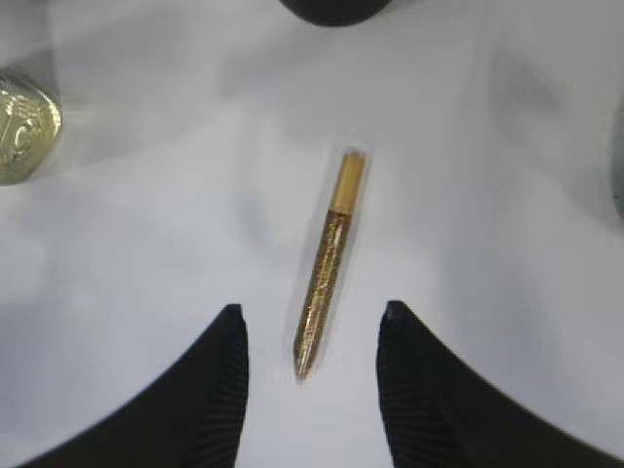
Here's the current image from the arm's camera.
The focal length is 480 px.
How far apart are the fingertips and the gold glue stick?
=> 14.1 cm
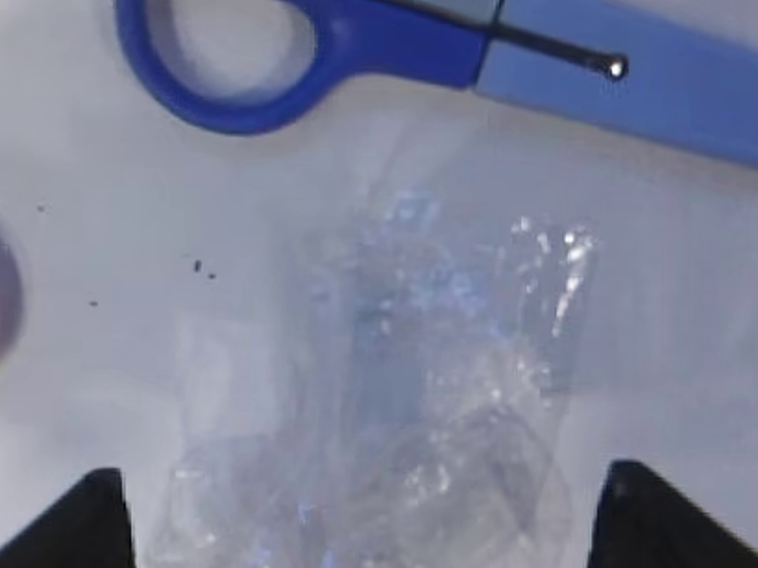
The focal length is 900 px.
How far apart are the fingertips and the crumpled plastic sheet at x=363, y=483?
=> 4.0 cm
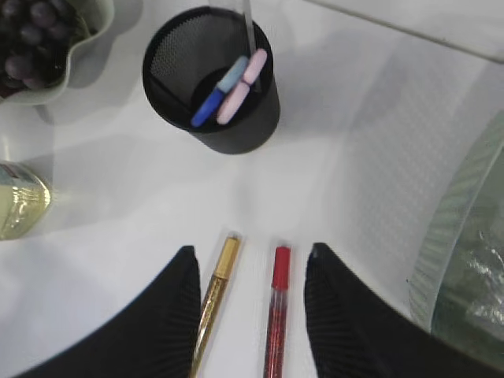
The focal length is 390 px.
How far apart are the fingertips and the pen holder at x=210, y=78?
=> 23.4 cm
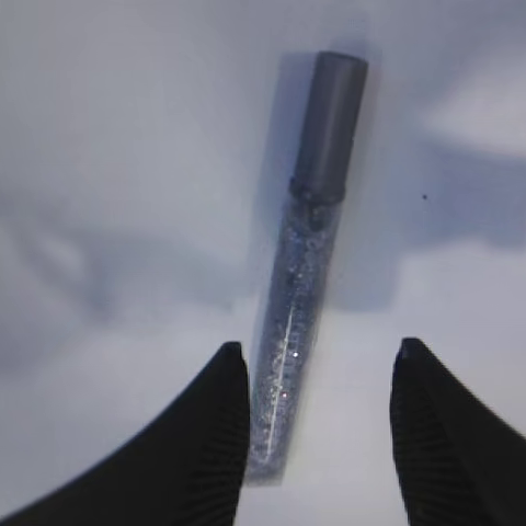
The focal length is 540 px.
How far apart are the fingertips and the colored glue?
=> 3.0 cm
